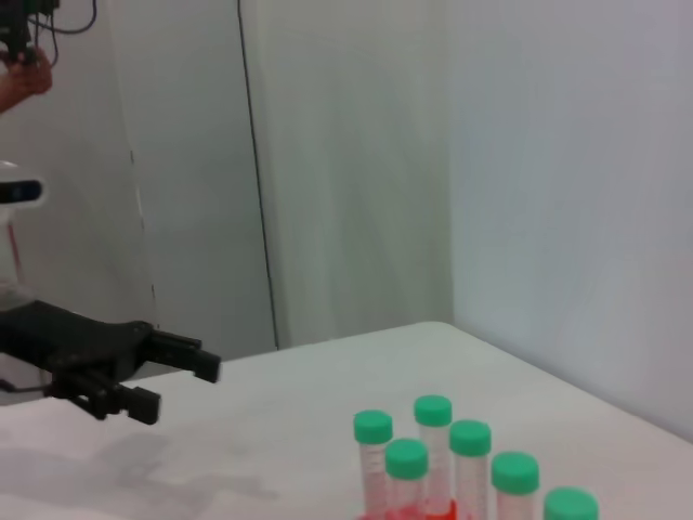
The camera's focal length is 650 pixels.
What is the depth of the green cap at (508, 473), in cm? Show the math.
Actual size ≈ 2.2 cm
Opposite edges: (492, 473), (538, 473)
Size in pixels = 538 - 492 = 46 px
Distance = focal length * actual size / size in pixels = 650 * 2.2 / 46 = 31.1 cm
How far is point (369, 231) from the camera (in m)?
1.248
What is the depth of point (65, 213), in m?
1.767
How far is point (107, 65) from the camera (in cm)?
171.5
